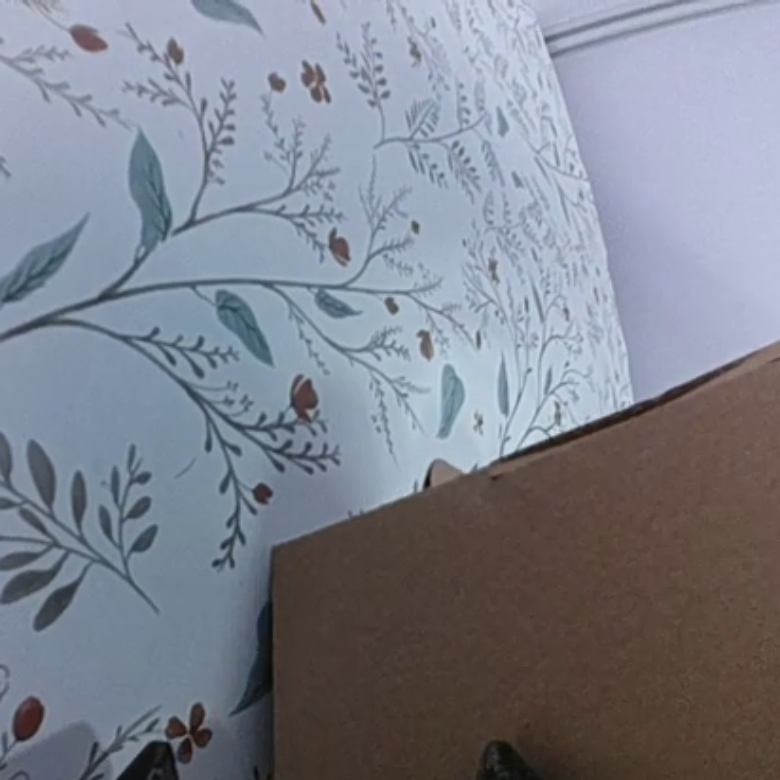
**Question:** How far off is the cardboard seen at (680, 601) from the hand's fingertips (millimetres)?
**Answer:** 60 millimetres

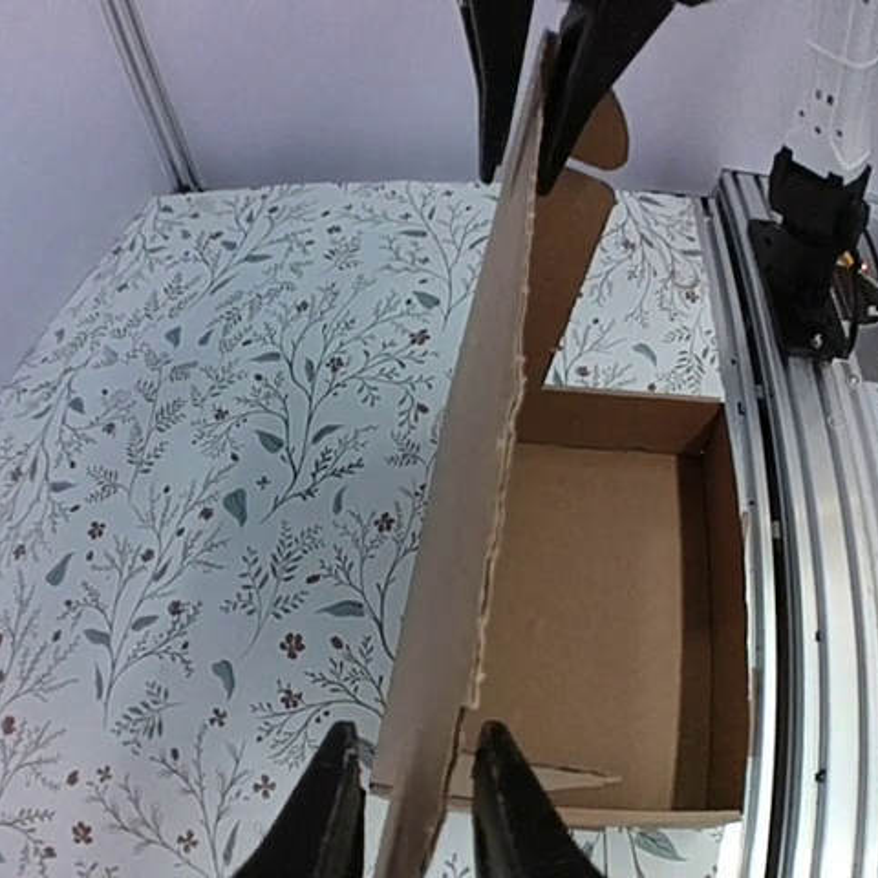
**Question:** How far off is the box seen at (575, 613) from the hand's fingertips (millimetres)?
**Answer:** 296 millimetres

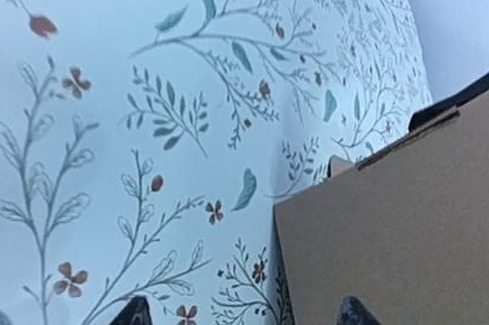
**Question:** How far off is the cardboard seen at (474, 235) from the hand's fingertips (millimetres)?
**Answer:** 121 millimetres

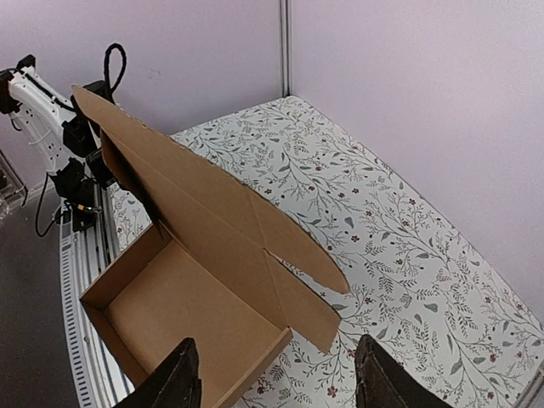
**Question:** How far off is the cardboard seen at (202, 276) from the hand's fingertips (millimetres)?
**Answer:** 347 millimetres

